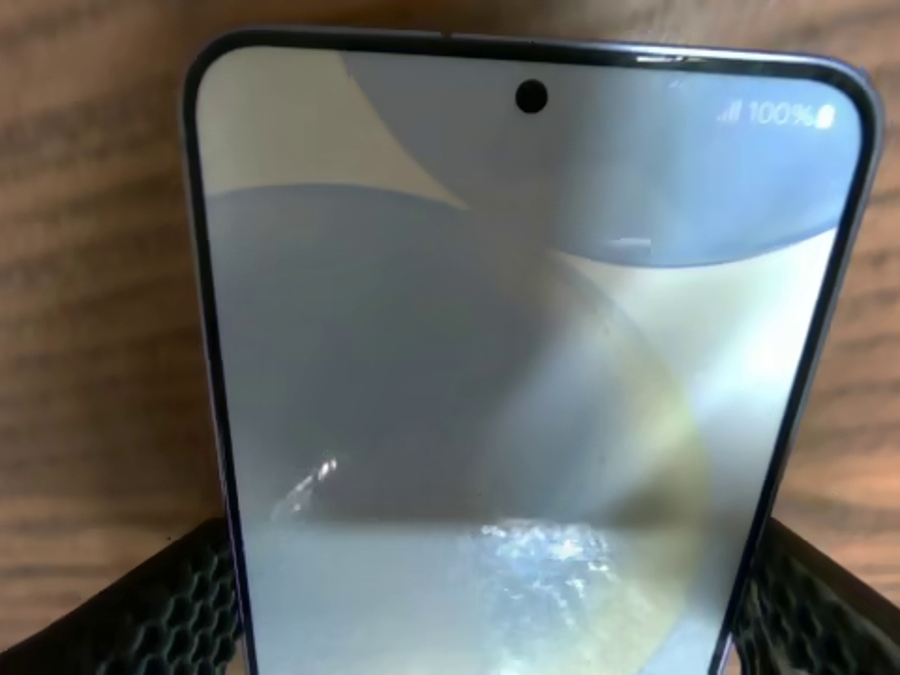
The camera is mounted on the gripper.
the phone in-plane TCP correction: 0.3 inches right / 1.4 inches up.
